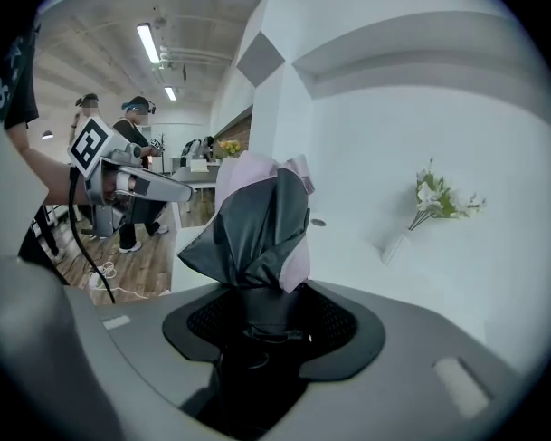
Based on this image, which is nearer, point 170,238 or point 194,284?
point 194,284

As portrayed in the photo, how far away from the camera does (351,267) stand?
336mm

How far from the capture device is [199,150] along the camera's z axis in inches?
99.68

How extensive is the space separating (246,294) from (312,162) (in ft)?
2.283

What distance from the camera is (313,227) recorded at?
1.695 feet

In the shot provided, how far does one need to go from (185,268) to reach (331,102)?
2.685 ft

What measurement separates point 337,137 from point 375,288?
0.575 m

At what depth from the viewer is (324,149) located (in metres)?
0.578

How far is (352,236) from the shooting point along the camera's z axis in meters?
0.486

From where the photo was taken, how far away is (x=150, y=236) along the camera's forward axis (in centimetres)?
148.2

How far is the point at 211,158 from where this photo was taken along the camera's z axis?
10.022ft

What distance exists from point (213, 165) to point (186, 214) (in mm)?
1059

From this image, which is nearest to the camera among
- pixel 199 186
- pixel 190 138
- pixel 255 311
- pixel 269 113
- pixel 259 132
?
pixel 255 311

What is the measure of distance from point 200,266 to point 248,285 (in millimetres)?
38

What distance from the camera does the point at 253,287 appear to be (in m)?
0.092

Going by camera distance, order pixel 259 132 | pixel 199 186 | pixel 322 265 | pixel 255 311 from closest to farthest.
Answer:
pixel 255 311 → pixel 322 265 → pixel 259 132 → pixel 199 186

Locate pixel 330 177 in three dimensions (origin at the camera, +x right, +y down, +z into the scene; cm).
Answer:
(24.9, -19.0, 57.6)

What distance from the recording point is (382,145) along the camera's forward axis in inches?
14.20

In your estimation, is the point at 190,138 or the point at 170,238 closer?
the point at 170,238

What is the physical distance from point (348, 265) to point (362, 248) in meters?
0.127

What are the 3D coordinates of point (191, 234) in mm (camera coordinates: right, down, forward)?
(-249, 42, 366)

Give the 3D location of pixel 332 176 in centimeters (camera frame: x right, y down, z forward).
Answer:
(25.4, -19.6, 56.5)

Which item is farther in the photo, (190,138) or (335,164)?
(190,138)
